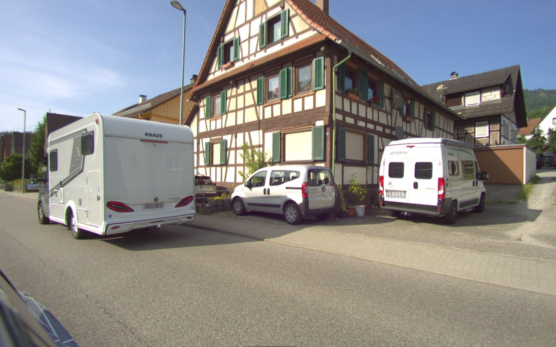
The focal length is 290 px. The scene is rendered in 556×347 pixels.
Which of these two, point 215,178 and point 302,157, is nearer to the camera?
point 215,178

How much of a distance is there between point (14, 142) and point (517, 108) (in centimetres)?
7464

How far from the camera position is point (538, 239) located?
6.94 m

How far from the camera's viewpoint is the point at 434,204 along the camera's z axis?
853 cm

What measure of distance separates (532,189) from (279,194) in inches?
637

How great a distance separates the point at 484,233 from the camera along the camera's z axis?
759cm

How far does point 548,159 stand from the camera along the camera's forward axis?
94.3 ft

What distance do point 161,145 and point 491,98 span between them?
95.0 feet

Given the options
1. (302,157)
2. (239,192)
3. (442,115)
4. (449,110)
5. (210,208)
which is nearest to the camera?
(210,208)

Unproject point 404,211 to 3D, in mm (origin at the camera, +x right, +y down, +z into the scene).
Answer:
(4128, 1212, 9132)

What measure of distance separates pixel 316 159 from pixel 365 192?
2101 millimetres

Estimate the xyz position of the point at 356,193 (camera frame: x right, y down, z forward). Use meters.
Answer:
(2.91, 0.71, 10.18)

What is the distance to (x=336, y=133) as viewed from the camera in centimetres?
1029

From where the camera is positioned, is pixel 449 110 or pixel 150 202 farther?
pixel 449 110

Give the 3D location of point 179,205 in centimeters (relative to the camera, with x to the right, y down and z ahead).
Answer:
(-192, 65, 591)

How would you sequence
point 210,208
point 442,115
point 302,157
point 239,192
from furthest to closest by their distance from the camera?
point 442,115 > point 302,157 > point 239,192 > point 210,208

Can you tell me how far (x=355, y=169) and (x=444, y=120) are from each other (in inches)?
497

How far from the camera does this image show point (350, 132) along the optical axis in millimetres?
11175

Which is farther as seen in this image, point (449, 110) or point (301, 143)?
point (449, 110)

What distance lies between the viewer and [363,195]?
10302 mm

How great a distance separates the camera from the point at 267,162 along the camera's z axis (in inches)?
477

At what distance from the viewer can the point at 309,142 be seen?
35.1ft

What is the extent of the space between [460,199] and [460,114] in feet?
54.5
